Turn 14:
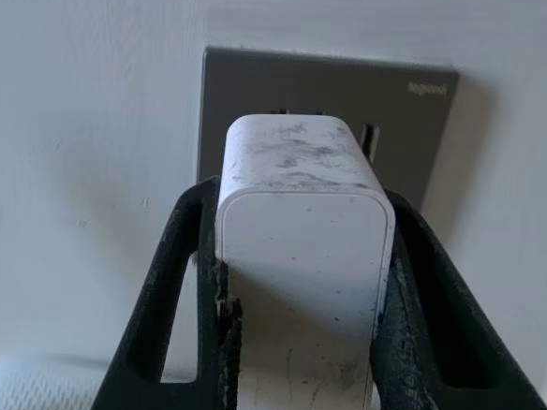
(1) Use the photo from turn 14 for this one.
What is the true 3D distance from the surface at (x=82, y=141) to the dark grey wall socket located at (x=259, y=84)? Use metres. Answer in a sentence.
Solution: The surface at (x=82, y=141) and the dark grey wall socket located at (x=259, y=84) sit about 0.074 m from each other.
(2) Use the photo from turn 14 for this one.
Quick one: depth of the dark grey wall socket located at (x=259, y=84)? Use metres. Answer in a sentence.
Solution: Relative to the camera, the dark grey wall socket located at (x=259, y=84) sits at a depth of 0.222 m.
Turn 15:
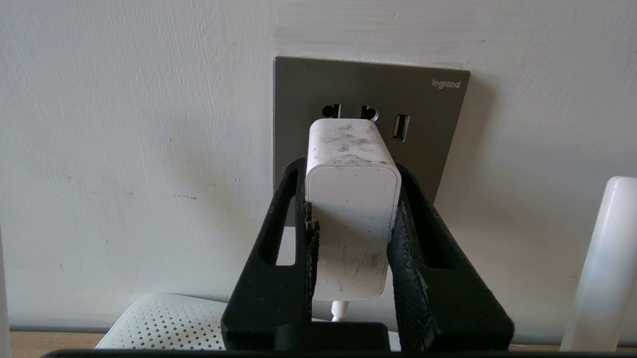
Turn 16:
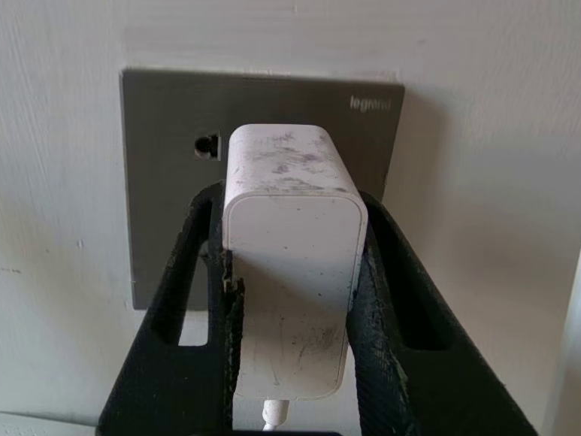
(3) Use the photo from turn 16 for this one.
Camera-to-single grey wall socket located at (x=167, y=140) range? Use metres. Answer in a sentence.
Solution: The photo places the single grey wall socket located at (x=167, y=140) at a depth of 0.160 m.
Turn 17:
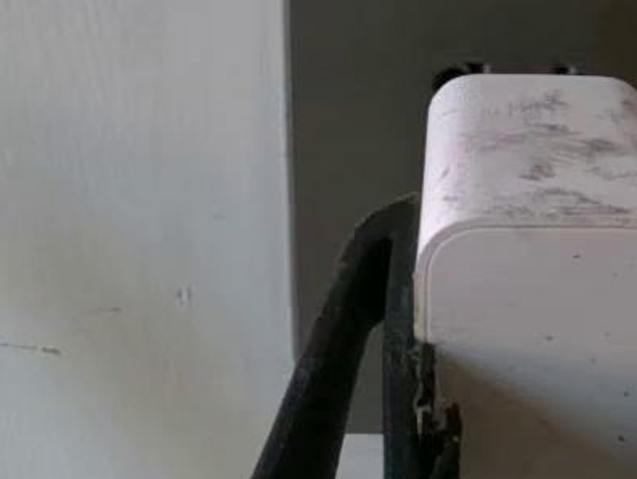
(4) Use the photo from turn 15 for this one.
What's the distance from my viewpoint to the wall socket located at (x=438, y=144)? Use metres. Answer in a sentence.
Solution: The photo places the wall socket located at (x=438, y=144) at a depth of 0.164 m.
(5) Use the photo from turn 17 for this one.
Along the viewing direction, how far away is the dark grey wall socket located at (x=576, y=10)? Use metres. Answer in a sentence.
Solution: The dark grey wall socket located at (x=576, y=10) has a depth from the camera of 0.160 m.
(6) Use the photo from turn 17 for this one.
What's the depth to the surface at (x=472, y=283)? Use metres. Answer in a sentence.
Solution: The camera depth at the surface at (x=472, y=283) is 0.099 m.
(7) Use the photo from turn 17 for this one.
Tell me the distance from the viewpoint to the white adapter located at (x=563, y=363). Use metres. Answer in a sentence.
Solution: Relative to the camera, the white adapter located at (x=563, y=363) sits at a depth of 0.101 m.
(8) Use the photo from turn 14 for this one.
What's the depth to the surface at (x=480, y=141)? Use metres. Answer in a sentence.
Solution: The camera depth at the surface at (x=480, y=141) is 0.242 m.
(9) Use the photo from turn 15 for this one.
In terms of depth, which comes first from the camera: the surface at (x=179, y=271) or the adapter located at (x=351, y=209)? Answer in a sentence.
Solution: For the surface at (x=179, y=271) versus the adapter located at (x=351, y=209), closer to the camera is the adapter located at (x=351, y=209).
